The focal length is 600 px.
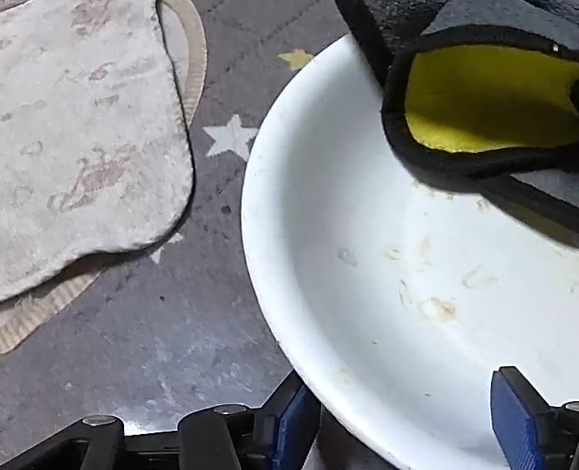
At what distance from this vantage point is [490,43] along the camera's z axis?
0.616ft

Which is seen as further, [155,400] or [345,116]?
[345,116]

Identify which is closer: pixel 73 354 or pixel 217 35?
pixel 73 354

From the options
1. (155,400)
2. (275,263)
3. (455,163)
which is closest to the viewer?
(275,263)

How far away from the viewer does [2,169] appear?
275 millimetres

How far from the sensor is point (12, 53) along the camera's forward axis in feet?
1.14

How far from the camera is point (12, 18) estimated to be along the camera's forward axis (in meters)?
0.38

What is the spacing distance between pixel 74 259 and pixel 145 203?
37mm

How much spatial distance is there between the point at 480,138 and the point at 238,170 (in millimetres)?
98

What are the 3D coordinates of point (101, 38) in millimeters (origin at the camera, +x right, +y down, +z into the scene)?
(-117, -115, 335)

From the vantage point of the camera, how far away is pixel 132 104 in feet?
0.94

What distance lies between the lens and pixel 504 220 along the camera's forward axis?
0.21 meters

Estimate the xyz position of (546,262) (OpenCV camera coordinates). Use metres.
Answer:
(0.089, 0.009, 0.194)

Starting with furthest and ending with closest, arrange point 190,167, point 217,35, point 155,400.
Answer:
point 217,35 > point 190,167 > point 155,400

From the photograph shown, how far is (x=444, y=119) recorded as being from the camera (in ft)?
0.71

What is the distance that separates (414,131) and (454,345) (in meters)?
0.09

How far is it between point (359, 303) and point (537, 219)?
7.6 centimetres

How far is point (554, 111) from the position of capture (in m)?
0.20

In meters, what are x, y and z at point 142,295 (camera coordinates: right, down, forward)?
(-0.054, 0.022, 0.214)

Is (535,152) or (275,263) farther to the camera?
(535,152)

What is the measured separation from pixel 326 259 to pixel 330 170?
3.6cm

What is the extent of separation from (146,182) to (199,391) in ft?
0.32

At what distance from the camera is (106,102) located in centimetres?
29.4
